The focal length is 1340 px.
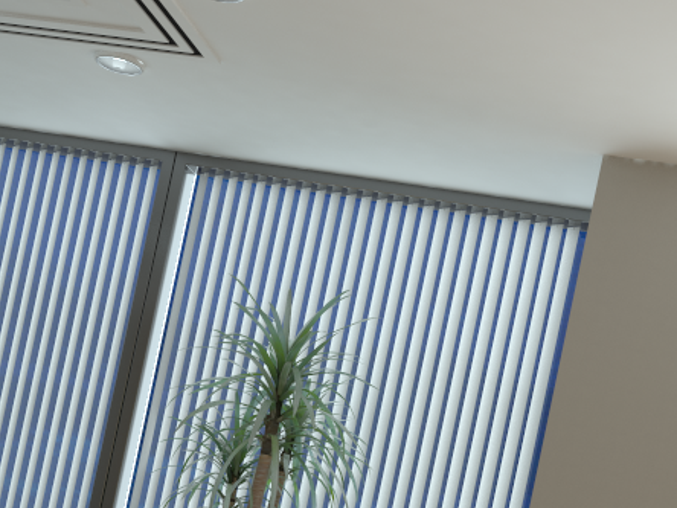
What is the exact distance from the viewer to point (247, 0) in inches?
199

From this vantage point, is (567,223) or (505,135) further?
(567,223)

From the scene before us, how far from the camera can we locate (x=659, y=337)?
18.4ft

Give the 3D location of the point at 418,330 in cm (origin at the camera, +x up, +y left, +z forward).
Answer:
(-38, -40, 683)

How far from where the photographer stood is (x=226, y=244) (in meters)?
7.22

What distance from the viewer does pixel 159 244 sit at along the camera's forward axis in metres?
7.13

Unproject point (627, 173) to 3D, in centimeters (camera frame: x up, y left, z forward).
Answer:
(32, -121, 582)

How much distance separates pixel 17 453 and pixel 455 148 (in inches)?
113

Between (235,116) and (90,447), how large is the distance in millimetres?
1943

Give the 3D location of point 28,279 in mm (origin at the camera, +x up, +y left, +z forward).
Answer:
(-140, 1684, 7379)

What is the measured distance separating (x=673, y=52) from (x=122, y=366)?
343cm

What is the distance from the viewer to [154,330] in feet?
23.2

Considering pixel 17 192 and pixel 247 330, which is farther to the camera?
pixel 17 192

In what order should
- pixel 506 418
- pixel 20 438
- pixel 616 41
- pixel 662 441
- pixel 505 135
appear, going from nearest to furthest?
pixel 616 41
pixel 662 441
pixel 505 135
pixel 506 418
pixel 20 438

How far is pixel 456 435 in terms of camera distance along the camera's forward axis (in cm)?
670

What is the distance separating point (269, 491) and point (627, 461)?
2.05 metres

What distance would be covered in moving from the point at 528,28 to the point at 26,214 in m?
3.62

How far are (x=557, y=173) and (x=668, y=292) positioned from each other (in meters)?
0.87

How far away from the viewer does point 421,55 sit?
17.1 feet

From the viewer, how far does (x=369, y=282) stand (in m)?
6.92

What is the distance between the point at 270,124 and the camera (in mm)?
6443

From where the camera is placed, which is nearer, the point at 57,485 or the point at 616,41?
the point at 616,41

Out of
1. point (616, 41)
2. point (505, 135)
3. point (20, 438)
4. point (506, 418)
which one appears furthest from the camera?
point (20, 438)
